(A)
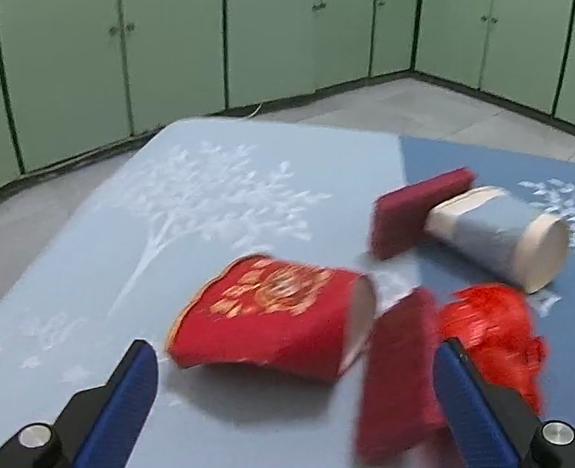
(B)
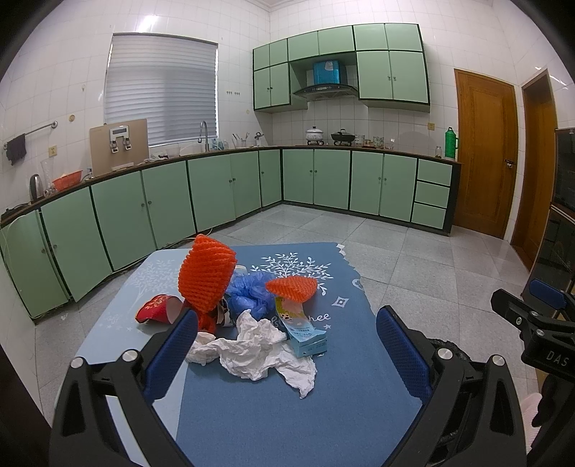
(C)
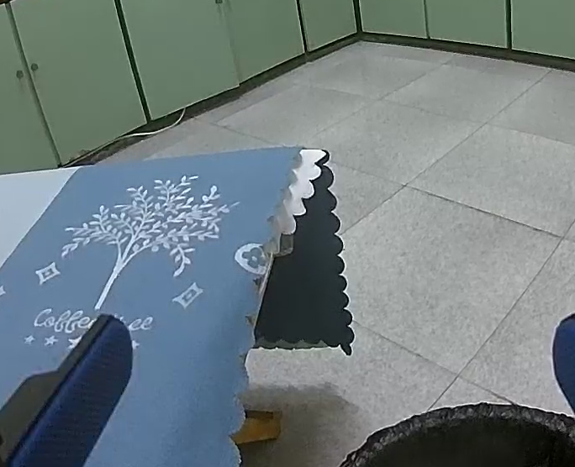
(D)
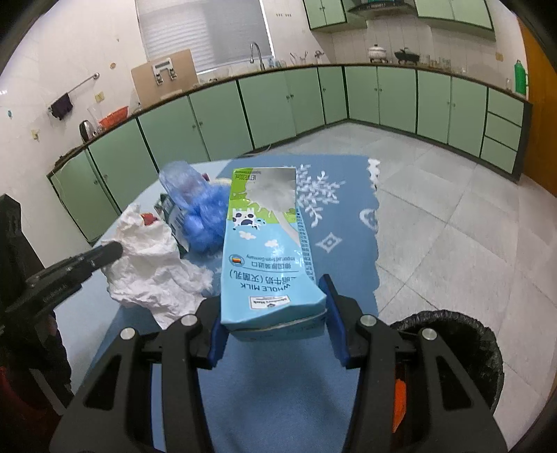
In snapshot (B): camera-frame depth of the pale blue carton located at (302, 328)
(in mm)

323 mm

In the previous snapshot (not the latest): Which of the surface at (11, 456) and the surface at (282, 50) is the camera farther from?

the surface at (282, 50)

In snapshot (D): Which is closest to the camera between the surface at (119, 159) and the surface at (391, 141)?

the surface at (119, 159)

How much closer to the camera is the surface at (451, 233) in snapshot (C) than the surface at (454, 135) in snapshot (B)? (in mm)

264 mm

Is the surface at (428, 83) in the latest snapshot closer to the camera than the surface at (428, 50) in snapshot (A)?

yes

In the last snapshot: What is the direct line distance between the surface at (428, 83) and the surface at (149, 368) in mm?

2291 mm

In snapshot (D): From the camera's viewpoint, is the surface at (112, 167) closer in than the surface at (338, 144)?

yes

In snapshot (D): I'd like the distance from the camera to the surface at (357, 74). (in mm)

1818 mm

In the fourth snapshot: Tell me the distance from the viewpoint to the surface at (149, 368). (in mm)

59 mm

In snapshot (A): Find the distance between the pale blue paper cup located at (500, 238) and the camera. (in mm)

245 mm

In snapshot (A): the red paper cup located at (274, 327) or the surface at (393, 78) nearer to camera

the red paper cup located at (274, 327)

